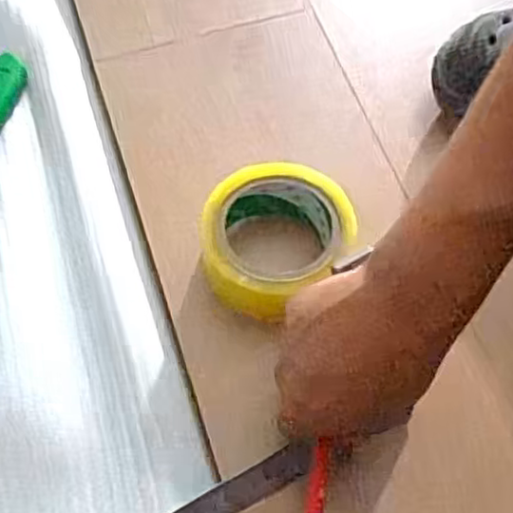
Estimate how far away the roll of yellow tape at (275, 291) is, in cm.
49.3
